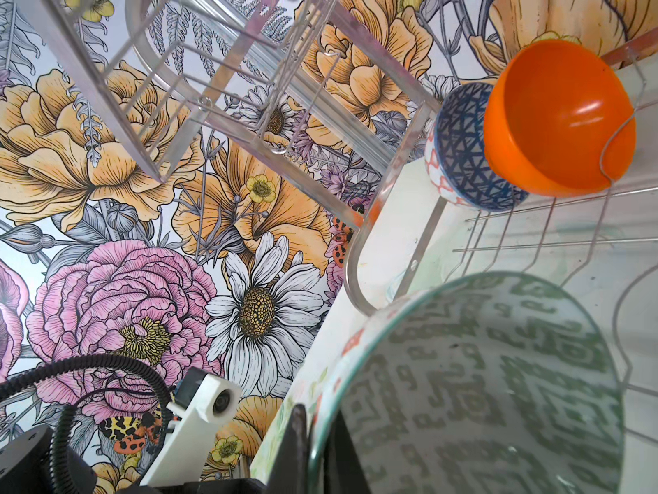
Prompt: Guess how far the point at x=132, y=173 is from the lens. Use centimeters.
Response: 51.6cm.

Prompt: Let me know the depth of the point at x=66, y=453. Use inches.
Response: Depth: 7.4in.

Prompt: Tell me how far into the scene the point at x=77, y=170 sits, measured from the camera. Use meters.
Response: Maybe 0.484m.

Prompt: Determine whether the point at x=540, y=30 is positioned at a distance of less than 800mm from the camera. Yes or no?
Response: yes

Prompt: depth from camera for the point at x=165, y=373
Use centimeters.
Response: Maybe 53.8cm.

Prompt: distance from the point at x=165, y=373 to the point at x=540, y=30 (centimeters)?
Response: About 77.9cm.

